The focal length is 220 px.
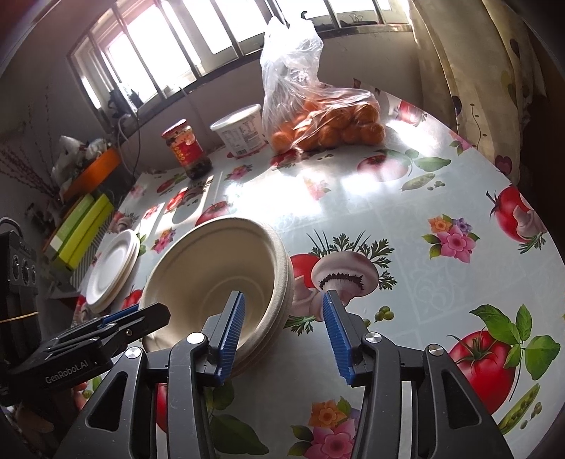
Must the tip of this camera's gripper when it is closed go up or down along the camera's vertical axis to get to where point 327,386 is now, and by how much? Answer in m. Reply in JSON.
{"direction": "down", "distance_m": 0.063}

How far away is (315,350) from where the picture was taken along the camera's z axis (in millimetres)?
142

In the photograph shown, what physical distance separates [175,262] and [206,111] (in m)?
0.56

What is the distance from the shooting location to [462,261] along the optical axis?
0.442ft

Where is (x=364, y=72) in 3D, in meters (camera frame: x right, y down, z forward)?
(0.227, -0.461, 0.434)

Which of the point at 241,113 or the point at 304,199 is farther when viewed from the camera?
the point at 241,113

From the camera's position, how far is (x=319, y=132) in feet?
1.03

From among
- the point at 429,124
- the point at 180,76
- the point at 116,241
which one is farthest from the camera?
the point at 180,76

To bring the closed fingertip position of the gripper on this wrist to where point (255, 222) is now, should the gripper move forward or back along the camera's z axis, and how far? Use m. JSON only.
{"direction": "forward", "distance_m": 0.029}

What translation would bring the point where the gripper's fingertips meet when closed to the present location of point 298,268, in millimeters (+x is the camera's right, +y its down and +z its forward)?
(14, -11, 68)

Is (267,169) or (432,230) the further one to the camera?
(267,169)

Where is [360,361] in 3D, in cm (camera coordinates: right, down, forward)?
(3.0, 4.6, 6.9)

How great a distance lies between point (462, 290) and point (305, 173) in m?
0.25

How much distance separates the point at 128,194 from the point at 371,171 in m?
0.63

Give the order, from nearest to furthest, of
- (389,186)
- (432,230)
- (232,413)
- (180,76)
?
(232,413) < (432,230) < (389,186) < (180,76)

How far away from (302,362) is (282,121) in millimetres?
357

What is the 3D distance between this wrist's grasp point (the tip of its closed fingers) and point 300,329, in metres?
0.04

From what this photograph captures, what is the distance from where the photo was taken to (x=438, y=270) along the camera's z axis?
14.1 cm

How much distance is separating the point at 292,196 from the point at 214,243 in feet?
0.43

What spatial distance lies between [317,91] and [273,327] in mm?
372

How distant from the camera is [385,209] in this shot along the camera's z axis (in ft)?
0.67

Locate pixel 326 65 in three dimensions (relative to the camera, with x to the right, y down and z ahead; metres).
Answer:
(0.119, -0.471, 0.436)

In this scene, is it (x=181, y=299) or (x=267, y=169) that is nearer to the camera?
(x=181, y=299)

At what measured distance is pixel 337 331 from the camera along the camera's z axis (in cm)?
8.8

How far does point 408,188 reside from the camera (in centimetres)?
21.0

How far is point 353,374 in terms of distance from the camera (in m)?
0.06

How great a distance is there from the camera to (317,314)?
16.2 centimetres
